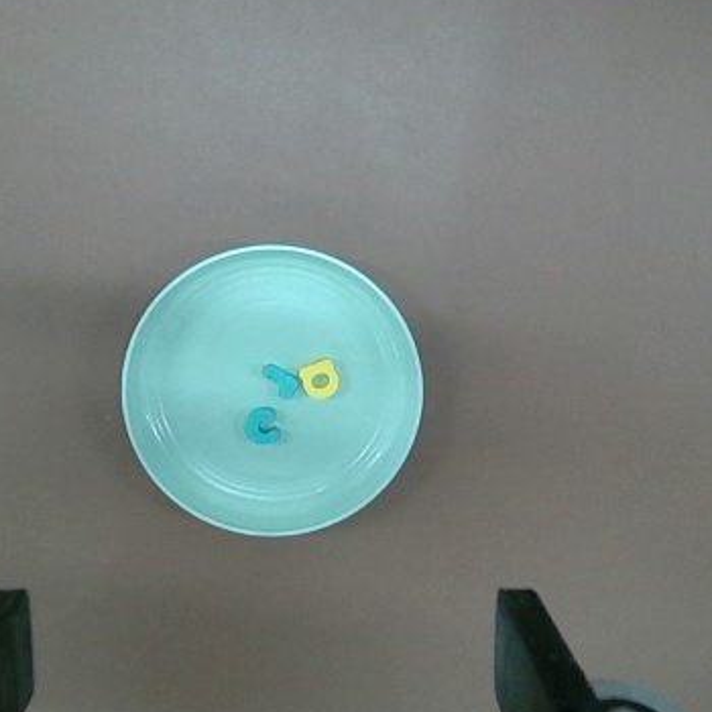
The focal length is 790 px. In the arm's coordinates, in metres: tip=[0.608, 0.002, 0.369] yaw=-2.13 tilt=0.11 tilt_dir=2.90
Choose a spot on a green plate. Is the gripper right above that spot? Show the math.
Green plate: at (257, 308)
Spot straight below the gripper: (281, 297)
Gap right in the image ~ -0.017 m
Gap up in the image ~ -0.007 m
Image right, in the arm's axes = (cos(yaw), sin(yaw)) = (cos(-2.13), sin(-2.13)) = (-0.531, -0.848)
Image up, in the arm's axes = (-sin(yaw), cos(yaw)) = (0.848, -0.531)
Move = gap right * image right + gap up * image up = -0.017 * (-0.531, -0.848) + (-0.007) * (0.848, -0.531) = (0.003, 0.018) m
New position = tip + move = (0.608, 0.002) + (0.003, 0.018) = (0.611, 0.020) m
Distance to move = sqrt(0.003**2 + 0.018**2) = 0.018 m
Lined up (within 0.02 m)? 0.018 < 0.02, so yes
